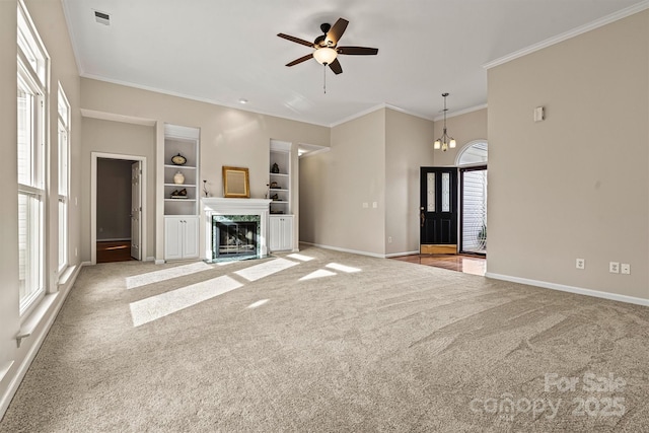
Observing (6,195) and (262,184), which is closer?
(6,195)

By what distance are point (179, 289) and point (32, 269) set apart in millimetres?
1496

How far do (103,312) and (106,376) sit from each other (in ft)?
4.75

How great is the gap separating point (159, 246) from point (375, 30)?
16.5 ft

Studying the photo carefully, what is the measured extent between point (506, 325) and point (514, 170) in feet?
8.46

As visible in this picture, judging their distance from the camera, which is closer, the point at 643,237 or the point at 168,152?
the point at 643,237

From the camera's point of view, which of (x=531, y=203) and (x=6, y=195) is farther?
(x=531, y=203)

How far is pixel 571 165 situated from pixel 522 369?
121 inches

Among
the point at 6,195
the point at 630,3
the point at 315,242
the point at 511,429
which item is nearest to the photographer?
the point at 511,429

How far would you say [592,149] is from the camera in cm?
377

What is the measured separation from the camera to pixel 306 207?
30.3ft

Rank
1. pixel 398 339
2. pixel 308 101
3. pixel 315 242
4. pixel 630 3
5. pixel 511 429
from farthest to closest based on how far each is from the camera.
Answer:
pixel 315 242, pixel 308 101, pixel 630 3, pixel 398 339, pixel 511 429

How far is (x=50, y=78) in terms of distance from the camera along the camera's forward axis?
2910 millimetres

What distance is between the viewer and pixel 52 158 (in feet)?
9.72

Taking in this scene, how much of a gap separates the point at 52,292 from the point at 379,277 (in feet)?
12.3

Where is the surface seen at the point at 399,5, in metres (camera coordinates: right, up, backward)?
(0.81, 2.28, -3.50)

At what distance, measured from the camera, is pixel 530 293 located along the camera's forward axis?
3840 mm

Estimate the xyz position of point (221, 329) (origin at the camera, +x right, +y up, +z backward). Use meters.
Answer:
(-0.84, -0.92, -2.66)

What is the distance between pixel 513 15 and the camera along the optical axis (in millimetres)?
3658

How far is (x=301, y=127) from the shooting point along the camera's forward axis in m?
7.72

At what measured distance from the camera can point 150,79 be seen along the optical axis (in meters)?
5.49

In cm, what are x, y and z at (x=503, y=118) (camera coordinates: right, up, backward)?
(254, 140, -461)

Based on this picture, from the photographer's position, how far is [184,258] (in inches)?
245
